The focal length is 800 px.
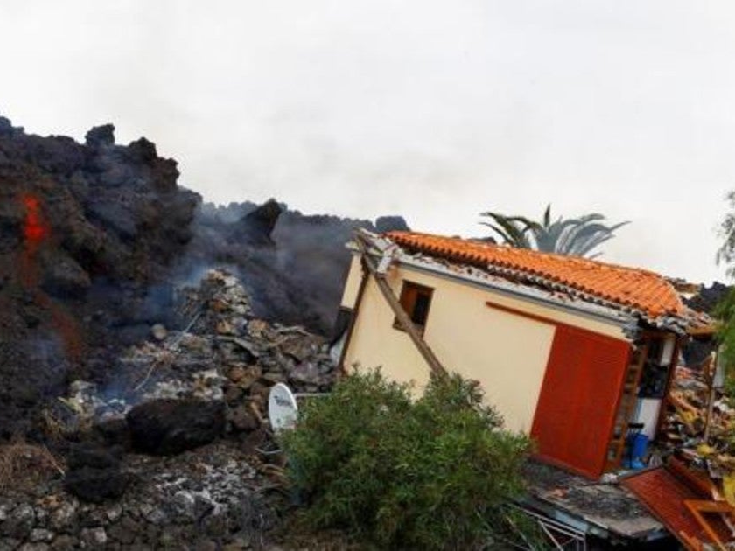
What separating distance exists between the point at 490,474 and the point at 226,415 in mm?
4941

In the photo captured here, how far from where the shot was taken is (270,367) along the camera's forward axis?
16.2 m

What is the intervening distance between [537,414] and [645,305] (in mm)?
2645

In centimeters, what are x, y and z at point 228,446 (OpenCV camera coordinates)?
(-231, 285, 1325)

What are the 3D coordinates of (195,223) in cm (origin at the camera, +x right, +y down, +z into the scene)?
(-524, -158, 2420)

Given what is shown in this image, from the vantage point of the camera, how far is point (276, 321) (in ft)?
63.9

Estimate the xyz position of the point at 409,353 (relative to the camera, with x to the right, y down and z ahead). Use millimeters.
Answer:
(843, 1591, 16180)

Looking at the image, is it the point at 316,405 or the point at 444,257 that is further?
the point at 444,257

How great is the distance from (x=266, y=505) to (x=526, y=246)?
1442 centimetres

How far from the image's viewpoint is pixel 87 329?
52.2 ft

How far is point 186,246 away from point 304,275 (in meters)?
4.77

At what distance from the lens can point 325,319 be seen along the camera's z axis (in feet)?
70.7

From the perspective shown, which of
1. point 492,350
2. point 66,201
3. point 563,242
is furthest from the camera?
point 563,242

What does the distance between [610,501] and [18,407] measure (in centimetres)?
937

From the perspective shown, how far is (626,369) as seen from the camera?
13.3 metres

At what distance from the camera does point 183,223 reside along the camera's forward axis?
847 inches

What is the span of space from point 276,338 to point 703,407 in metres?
9.32

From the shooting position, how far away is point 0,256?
15.7 m

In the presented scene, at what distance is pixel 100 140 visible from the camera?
74.4ft

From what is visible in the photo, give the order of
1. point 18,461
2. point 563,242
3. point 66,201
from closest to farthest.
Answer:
point 18,461, point 66,201, point 563,242

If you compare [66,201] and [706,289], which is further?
[706,289]

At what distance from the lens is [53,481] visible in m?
10.8

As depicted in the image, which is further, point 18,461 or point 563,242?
point 563,242
